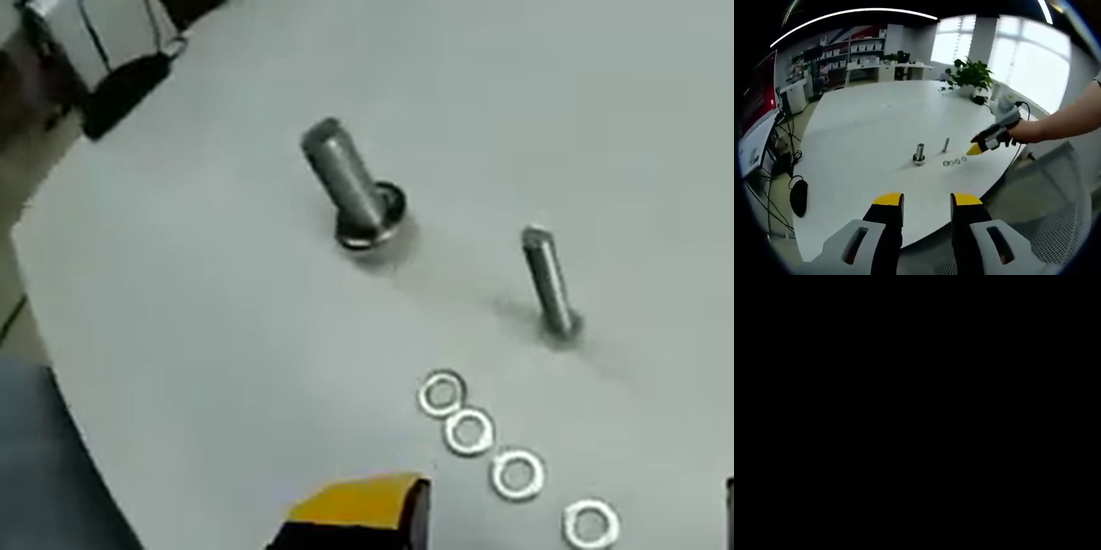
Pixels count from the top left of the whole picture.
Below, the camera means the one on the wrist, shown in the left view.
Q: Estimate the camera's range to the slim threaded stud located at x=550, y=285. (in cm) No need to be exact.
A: Approximately 16 cm.
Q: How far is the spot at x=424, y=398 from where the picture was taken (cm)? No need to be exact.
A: 20 cm or so.
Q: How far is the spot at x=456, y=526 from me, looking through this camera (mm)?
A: 173 mm, roughly.
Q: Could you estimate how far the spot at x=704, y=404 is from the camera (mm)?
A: Around 155 mm.
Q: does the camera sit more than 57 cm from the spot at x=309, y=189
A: No
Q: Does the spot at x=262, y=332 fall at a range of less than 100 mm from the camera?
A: No
